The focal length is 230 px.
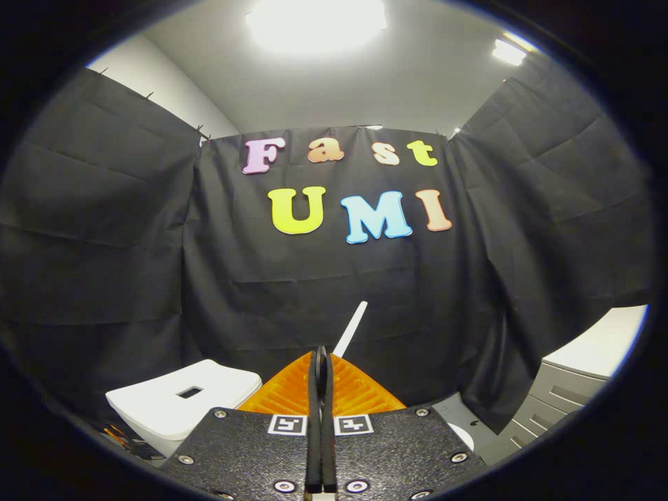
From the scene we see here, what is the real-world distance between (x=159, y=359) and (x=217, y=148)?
1.406m

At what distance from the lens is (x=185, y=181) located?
1057 millimetres

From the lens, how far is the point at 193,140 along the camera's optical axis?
114.7cm

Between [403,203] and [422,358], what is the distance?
946mm

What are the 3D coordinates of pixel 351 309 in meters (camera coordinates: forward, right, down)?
(1.036, 0.085, 0.320)

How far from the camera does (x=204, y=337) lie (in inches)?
33.74

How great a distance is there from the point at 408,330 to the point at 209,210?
1.223 meters

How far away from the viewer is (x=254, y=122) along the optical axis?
2.358 m

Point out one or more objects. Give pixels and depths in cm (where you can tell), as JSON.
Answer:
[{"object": "thin white strip", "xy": [353, 326]}, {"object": "grey drawer cabinet", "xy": [559, 400]}, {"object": "white toilet tank", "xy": [180, 403], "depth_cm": 23.7}]

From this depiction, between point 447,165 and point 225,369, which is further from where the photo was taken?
point 447,165

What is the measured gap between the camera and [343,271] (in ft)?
3.573

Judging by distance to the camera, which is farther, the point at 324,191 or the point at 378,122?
the point at 378,122

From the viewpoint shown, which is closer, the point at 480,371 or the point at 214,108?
the point at 480,371

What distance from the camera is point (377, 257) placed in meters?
1.111

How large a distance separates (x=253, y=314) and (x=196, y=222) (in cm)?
61.7

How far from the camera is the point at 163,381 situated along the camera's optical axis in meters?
0.294

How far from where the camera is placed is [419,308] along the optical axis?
104.7cm

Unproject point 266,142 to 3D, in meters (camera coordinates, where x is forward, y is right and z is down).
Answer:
(1.297, -0.432, -0.821)
